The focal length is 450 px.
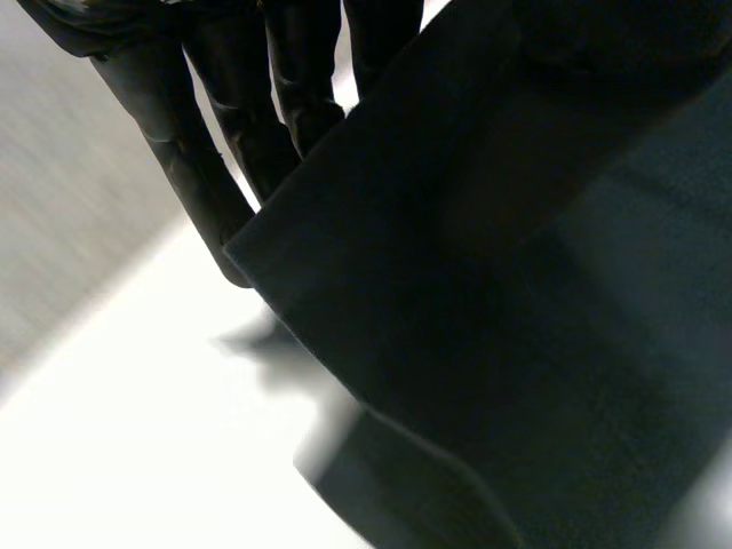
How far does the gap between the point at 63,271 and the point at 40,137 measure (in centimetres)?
17.9

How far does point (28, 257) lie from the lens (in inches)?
23.50

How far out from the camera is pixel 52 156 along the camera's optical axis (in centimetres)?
58.0

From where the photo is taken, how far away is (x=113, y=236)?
2.103ft

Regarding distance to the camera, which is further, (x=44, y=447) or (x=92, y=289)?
(x=92, y=289)

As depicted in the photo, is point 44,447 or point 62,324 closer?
point 44,447

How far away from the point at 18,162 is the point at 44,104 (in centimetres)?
8.1

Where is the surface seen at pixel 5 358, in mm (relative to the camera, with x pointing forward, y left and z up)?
(615, 500, -111)

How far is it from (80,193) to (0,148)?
0.096 metres

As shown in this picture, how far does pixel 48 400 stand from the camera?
1.654ft

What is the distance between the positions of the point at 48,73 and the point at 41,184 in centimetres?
13.9

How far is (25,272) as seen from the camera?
0.600m

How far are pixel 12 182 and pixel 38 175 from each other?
3.0 cm

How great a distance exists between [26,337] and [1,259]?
115mm

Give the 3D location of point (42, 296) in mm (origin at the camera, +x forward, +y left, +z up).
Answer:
(618, 450, -26)

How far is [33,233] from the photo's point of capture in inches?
23.36

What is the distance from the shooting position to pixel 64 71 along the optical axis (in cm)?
56.3

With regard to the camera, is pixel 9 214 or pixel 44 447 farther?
pixel 9 214

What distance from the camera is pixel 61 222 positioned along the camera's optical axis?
605 millimetres

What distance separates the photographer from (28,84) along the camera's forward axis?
0.549 meters

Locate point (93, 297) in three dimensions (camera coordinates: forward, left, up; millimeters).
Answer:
(649, 398, -29)
